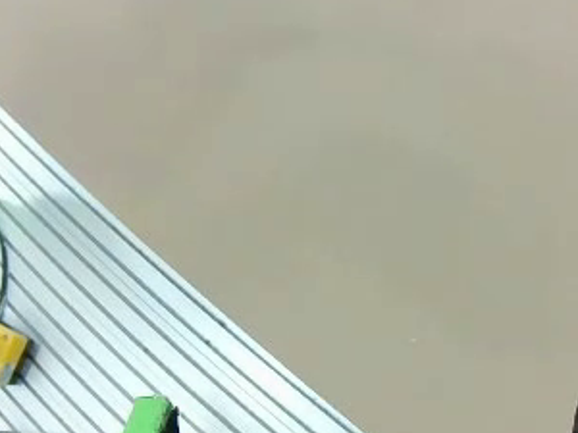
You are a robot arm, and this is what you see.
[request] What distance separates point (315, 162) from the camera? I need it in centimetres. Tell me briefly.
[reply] Point (315, 162) appears at a camera distance of 75.4 cm.
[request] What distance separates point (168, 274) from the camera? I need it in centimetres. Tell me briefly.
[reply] Point (168, 274) appears at a camera distance of 89.7 cm.
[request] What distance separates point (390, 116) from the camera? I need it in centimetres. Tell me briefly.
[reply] Point (390, 116) appears at a camera distance of 75.3 cm.
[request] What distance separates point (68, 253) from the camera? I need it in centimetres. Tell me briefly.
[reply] Point (68, 253) appears at a camera distance of 93.4 cm.
